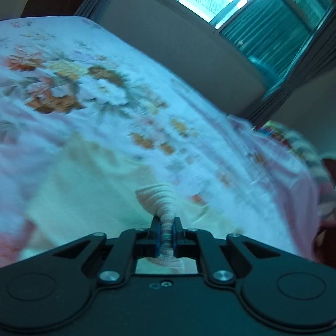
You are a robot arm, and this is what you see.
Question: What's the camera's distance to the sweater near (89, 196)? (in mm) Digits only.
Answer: 229

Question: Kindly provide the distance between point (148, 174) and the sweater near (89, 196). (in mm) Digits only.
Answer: 123

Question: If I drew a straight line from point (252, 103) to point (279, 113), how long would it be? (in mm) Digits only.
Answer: 298

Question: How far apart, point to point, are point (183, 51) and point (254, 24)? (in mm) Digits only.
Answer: 877

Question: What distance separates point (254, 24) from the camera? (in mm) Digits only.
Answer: 1419

